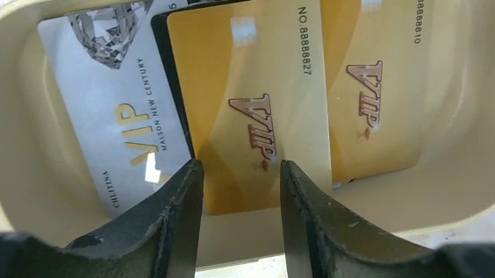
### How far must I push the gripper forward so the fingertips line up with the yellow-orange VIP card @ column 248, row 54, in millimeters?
Approximately 23 mm.

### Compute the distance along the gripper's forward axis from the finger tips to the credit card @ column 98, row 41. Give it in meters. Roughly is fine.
0.03 m more.

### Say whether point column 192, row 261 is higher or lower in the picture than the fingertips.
Point column 192, row 261 is lower in the picture.

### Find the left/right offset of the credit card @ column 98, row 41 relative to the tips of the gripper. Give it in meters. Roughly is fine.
Roughly 0.05 m to the left for the credit card @ column 98, row 41.

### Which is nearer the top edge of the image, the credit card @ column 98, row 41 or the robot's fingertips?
The credit card @ column 98, row 41 is nearer the top of the image than the robot's fingertips.

